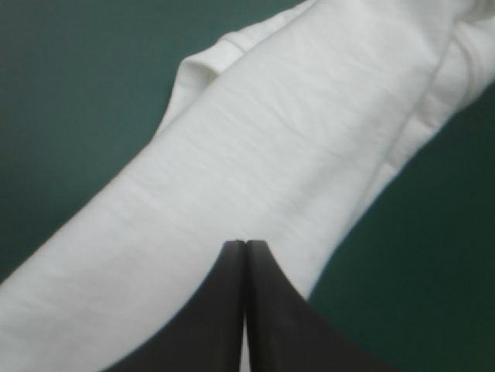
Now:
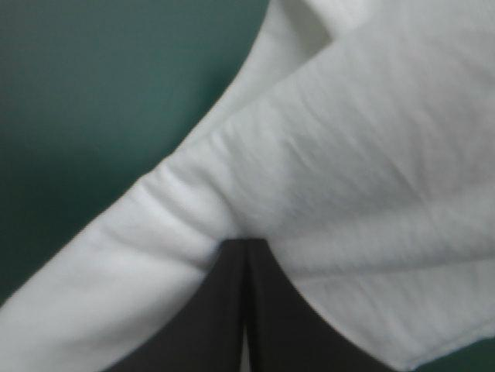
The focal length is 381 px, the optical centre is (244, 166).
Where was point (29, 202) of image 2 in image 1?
[60, 194]
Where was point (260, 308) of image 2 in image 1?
on the gripper
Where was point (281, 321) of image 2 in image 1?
on the gripper
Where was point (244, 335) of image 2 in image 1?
on the gripper
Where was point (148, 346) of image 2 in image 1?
on the gripper
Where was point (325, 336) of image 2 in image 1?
on the gripper
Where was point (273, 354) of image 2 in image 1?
on the gripper
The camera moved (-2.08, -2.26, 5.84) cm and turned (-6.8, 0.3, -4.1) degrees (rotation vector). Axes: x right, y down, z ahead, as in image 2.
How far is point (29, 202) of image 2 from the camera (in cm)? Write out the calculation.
Same point in image 1: (60, 194)
Lens distortion: small
Corrected for the turn = (60, 194) rotated by (6.8, -0.3, 4.1) degrees = (58, 135)
Disparity in y = 135 - 202 = -67 px
Pixels from centre = 135 - 166 = -31 px
Depth = (focal length * move down - pixels from centre * move ahead) / disparity = (381 * (-2.26) - (-31) * 5.84) / (-67) = (-861.06 - (-181.04)) / (-67) = -680.02 / (-67) = 10.1 cm
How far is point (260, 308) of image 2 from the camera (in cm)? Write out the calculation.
Same point in image 1: it moves with the camera, so can't triangulate
Estimated depth ~ 8.0 cm
